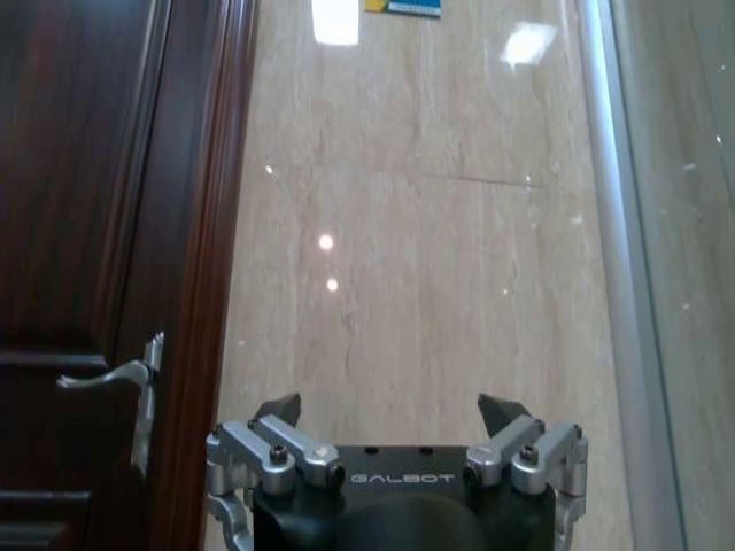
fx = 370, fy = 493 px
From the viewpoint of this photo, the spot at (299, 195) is 49.6 cm away.
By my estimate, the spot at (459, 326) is 47.0 cm from the camera.
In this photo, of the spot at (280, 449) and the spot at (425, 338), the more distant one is the spot at (425, 338).
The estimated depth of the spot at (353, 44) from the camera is 55.5 cm.
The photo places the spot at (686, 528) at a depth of 39.4 cm.
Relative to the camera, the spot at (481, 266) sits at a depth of 49.0 cm.
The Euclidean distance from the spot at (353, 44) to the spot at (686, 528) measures 61.0 cm.
